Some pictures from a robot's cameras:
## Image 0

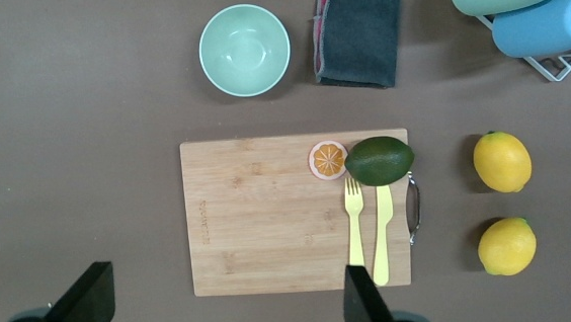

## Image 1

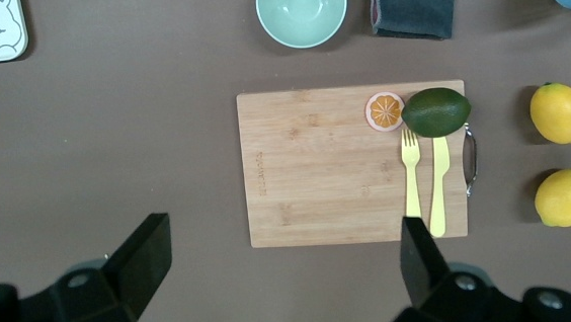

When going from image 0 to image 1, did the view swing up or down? Down
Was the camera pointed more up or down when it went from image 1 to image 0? Up
